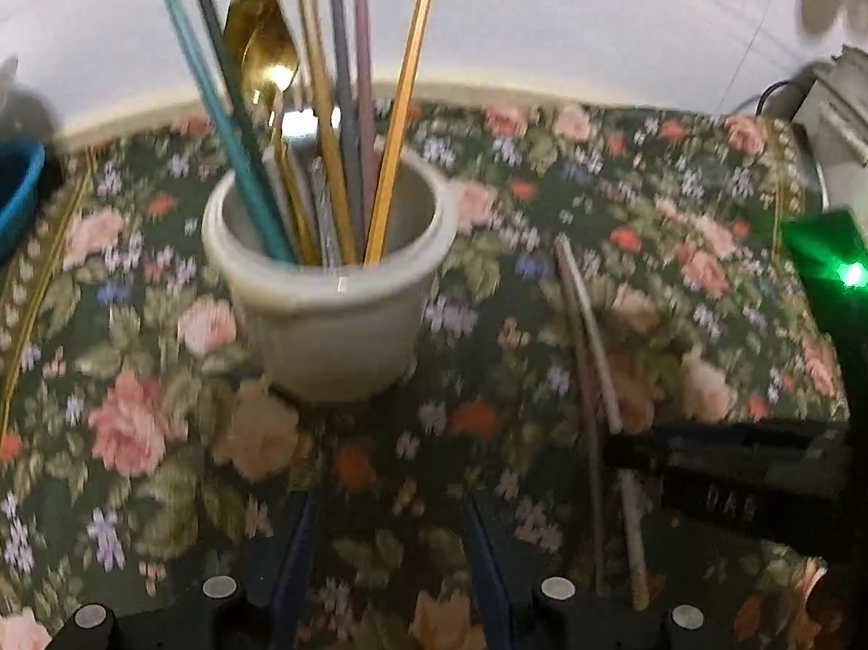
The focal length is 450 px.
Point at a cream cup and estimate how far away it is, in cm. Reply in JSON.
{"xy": [332, 317], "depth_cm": 14.4}
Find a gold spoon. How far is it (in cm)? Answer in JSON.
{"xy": [267, 56], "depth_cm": 13.5}
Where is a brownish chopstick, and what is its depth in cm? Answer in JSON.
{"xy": [582, 375], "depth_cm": 23.4}
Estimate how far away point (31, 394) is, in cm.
19.8
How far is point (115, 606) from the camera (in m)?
0.158
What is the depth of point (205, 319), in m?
0.229
